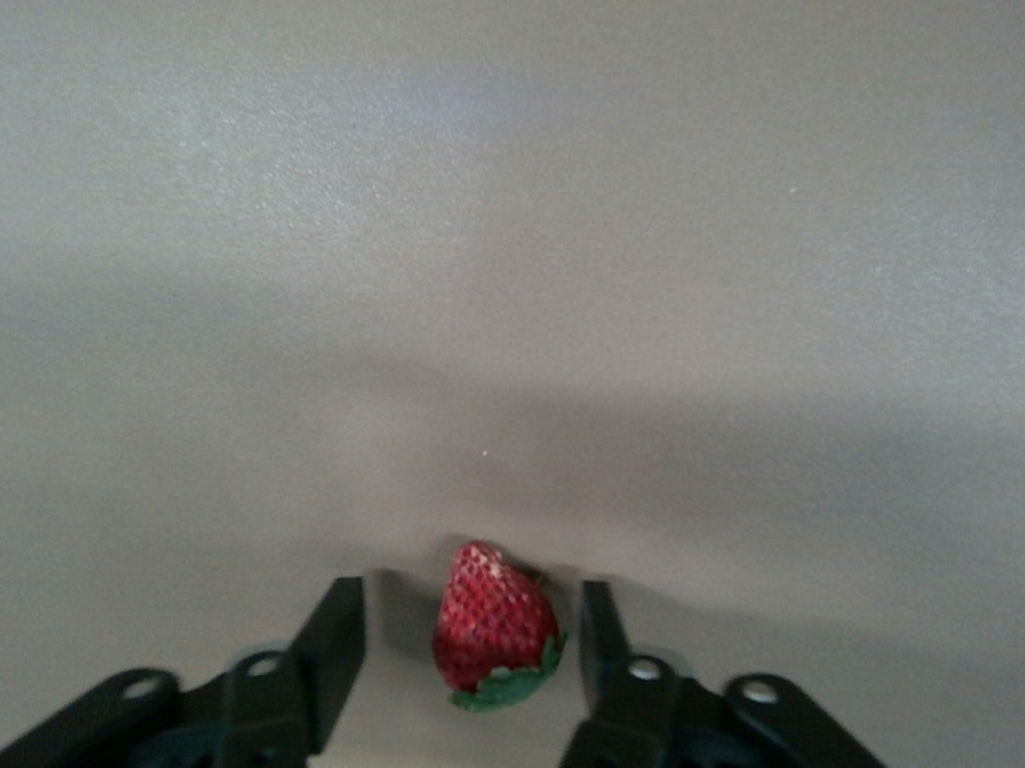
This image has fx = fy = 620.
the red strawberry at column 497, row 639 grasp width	1 in
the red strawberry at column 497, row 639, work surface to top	1 in
